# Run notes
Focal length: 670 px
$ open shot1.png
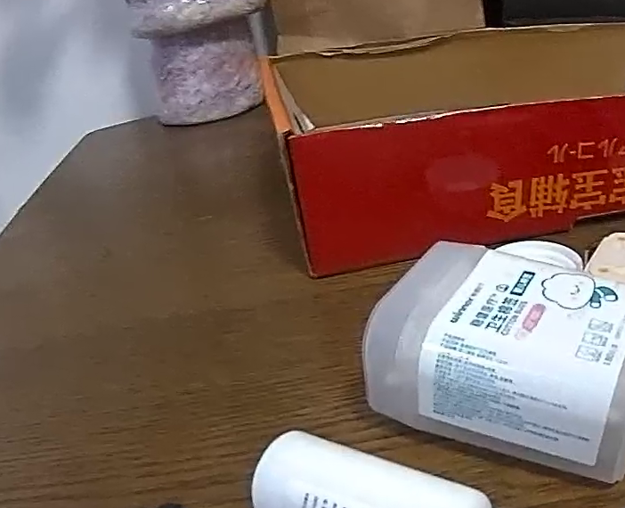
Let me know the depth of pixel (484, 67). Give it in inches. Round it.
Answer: approximately 20 inches
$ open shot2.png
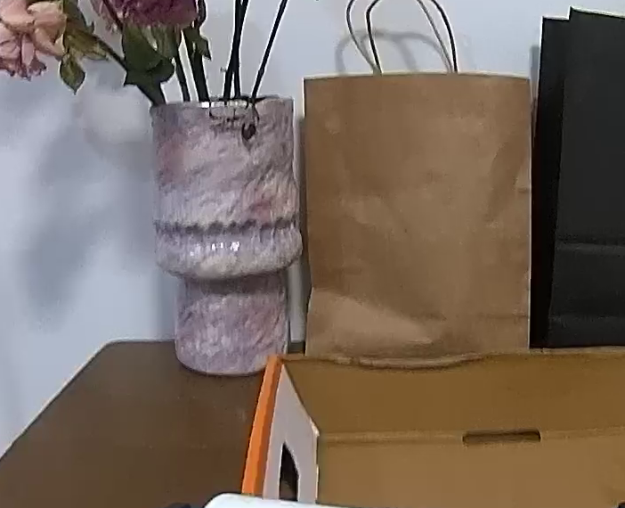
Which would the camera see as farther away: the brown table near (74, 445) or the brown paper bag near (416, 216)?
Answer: the brown paper bag
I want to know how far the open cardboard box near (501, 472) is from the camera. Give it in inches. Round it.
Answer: approximately 16 inches
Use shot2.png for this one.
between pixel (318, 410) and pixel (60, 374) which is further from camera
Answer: pixel (60, 374)
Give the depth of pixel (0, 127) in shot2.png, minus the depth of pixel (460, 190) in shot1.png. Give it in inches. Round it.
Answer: 15 inches
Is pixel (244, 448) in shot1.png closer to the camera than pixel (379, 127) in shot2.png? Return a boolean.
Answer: true
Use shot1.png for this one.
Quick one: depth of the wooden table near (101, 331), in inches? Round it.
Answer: approximately 12 inches
